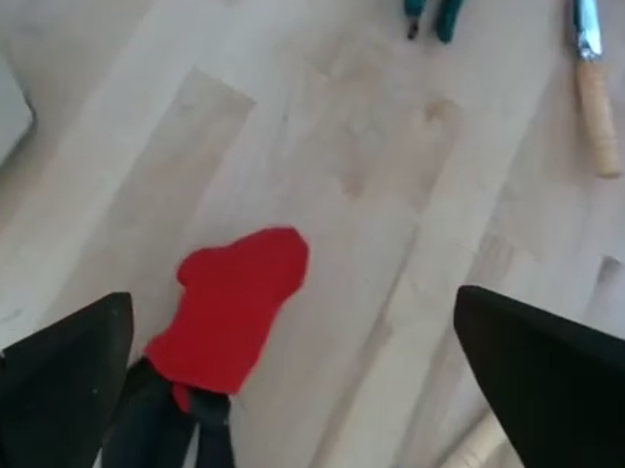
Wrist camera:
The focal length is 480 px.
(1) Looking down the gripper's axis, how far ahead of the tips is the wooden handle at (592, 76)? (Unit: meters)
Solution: 0.281 meters.
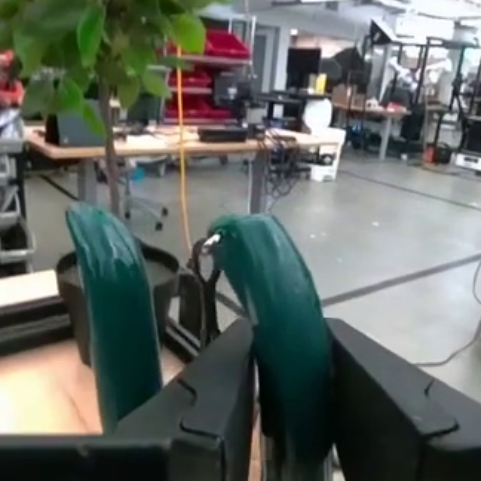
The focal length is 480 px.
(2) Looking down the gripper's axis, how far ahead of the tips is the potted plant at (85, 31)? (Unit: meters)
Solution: 0.252 meters.
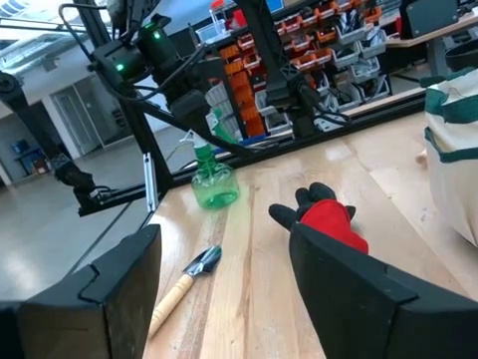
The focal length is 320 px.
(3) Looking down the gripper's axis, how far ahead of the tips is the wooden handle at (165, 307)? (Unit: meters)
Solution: 0.208 meters.
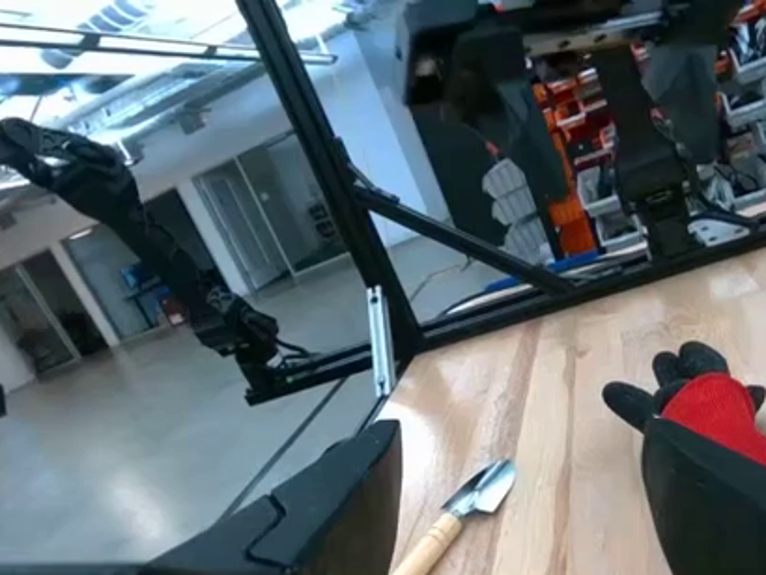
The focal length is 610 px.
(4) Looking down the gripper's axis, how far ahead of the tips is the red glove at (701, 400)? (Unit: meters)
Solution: 0.210 meters.
